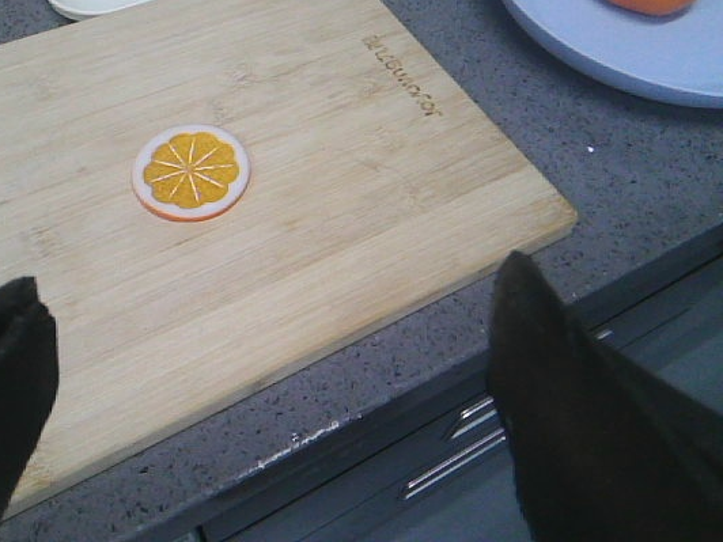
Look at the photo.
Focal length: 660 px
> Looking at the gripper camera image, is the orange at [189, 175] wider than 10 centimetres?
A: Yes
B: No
B
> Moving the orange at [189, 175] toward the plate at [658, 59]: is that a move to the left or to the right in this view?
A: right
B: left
A
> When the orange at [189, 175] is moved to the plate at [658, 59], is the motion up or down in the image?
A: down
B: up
B
